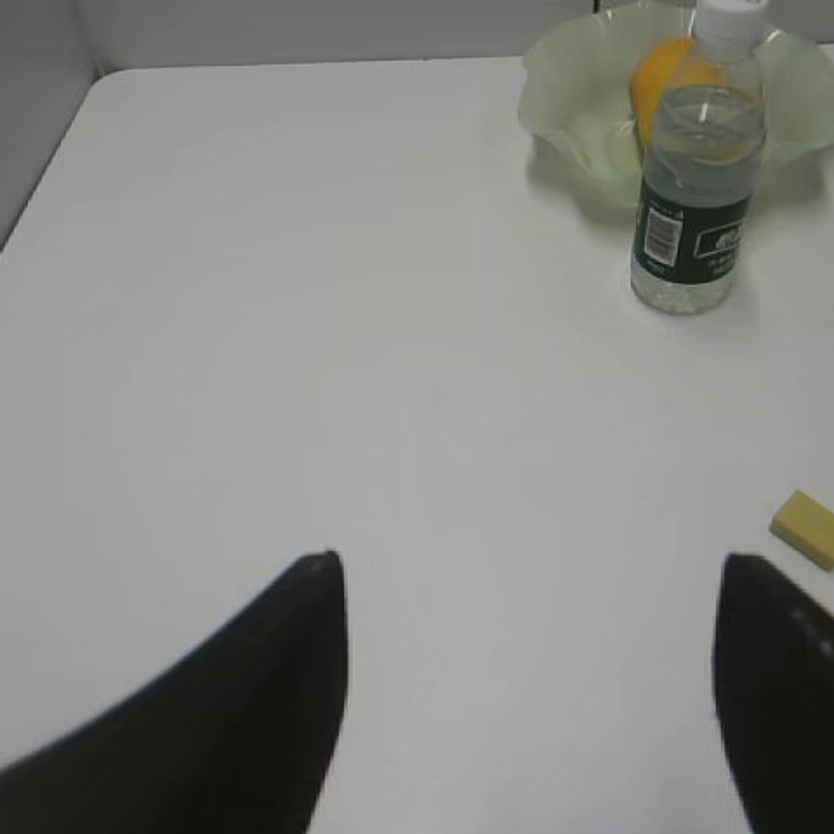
The gripper should point straight at the bottle. How far must it move in each in-plane direction? Reply in plain English.
The end effector points straight at the bottle after shifting 8.9cm to the right and 3.4cm up.
Tell me whether the eraser is left or right of the end effector. Reply in plain English.
With respect to the fingers, the eraser is located on the right.
How far ahead of the fingertips is the bottle, measured along the gripper's pointing direction? Reply in plain English.
Projected onto the approach axis, the distance from the fingertips to the bottle comes to 32.6cm.
